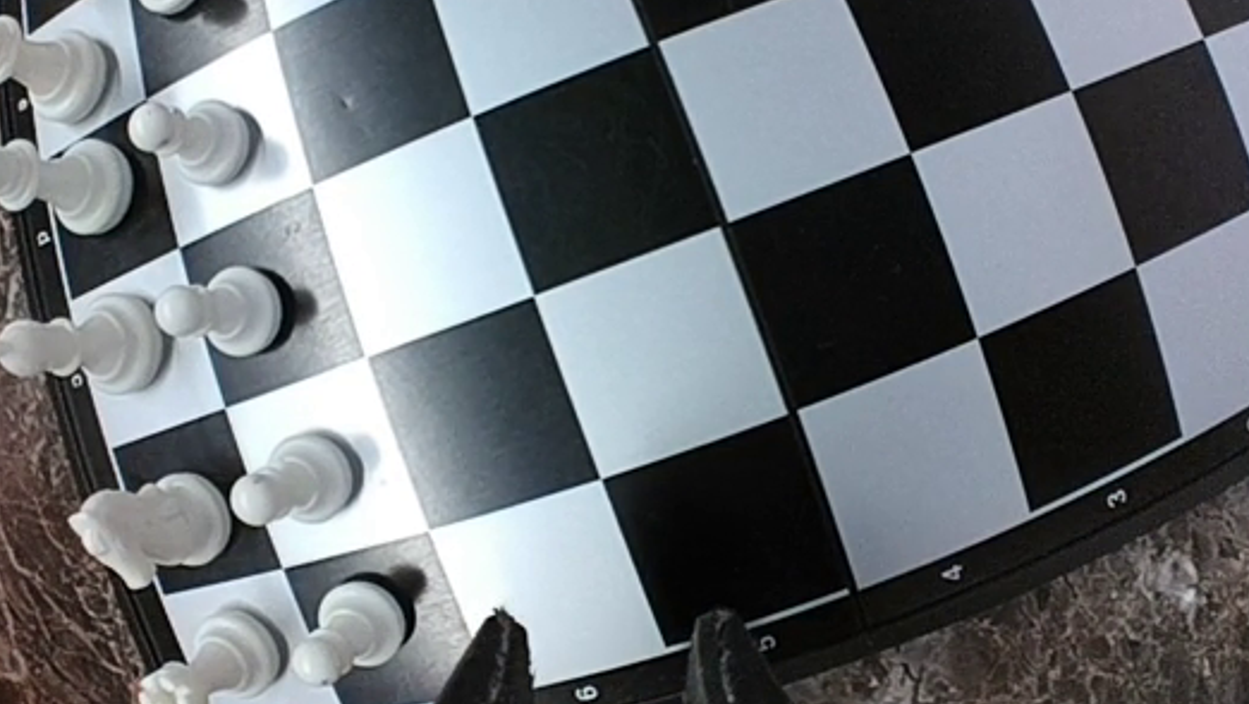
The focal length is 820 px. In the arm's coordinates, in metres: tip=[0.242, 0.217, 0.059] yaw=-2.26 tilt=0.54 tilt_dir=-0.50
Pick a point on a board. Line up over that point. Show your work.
Board: at (812, 185)
Going straight down, the gripper lands at: (633, 569)
Error right in the image ≈ 0.029 m
Error up in the image ≈ 0.062 m
Image right, in the arm's axes = (cos(yaw), sin(yaw)) = (cos(-2.26), sin(-2.26)) = (-0.636, -0.772)
Image up, in the arm's axes = (-sin(yaw), cos(yaw)) = (0.772, -0.636)
Move = error right · image right + error up · image up = 0.029 · (-0.636, -0.772) + 0.062 · (0.772, -0.636) = (0.029, -0.062) m
Goal = tip + move = (0.242, 0.217) + (0.029, -0.062) = (0.271, 0.155) m
Distance to move = √(0.029² + (-0.062)²) = 0.068 m
Lined up before moving (within 0.02 m)? 0.068 ≥ 0.02, so no
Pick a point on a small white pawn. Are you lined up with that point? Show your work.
Small white pawn: at (238, 310)
Going straight down, the gripper lands at: (633, 569)
Error right in the image ≈ -0.066 m
Error up in the image ≈ 0.042 m
Image right, in the arm's axes = (cos(yaw), sin(yaw)) = (cos(-2.26), sin(-2.26)) = (-0.636, -0.772)
Image up, in the arm's axes = (-sin(yaw), cos(yaw)) = (0.772, -0.636)
Move = error right · image right + error up · image up = -0.066 · (-0.636, -0.772) + 0.042 · (0.772, -0.636) = (0.074, 0.024) m
Goal = tip + move = (0.242, 0.217) + (0.074, 0.024) = (0.316, 0.241) m
Distance to move = √(0.074² + 0.024²) = 0.078 m
Lined up (within 0.02 m)? 0.078 ≥ 0.02, so no
